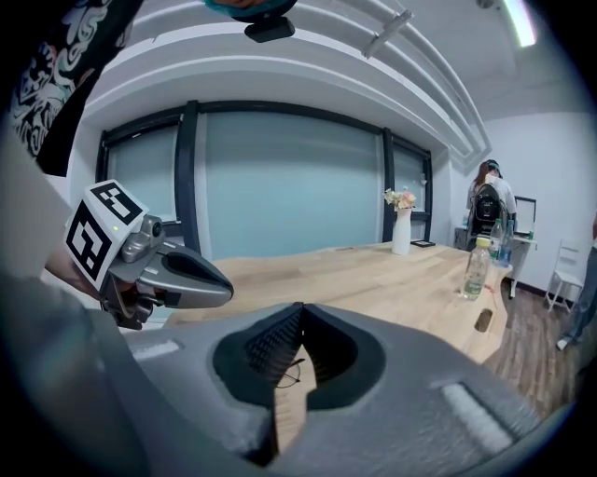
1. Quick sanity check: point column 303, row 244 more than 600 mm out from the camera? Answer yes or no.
Yes.
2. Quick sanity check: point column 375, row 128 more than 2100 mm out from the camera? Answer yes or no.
No.
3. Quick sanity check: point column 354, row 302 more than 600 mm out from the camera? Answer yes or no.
No.
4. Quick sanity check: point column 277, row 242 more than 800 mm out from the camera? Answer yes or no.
Yes.
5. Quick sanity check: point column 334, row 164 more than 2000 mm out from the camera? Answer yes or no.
No.
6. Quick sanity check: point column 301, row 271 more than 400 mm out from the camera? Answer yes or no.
Yes.
